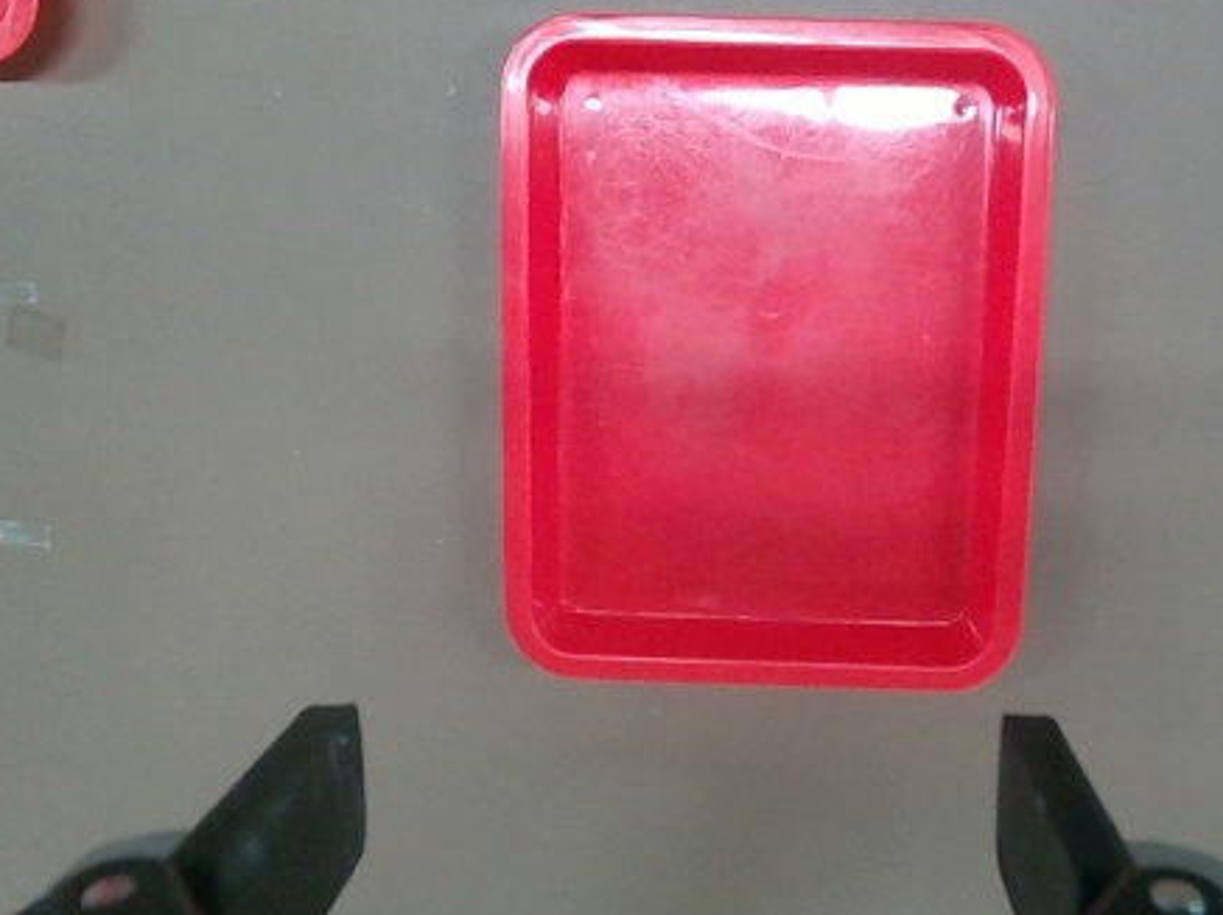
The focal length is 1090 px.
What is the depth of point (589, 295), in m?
0.560
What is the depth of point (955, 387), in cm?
56.3
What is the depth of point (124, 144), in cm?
55.5
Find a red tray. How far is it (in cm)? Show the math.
Location: (776, 225)
Edges: (765, 681), (780, 21)
Size in pixels = √((780 − 765)² + (681 − 21)²) = 660 px
True size ≈ 32.9 cm
Depth = focal length × true size ÷ size in pixels = 1090 × 32.9 ÷ 660 = 54.3 cm
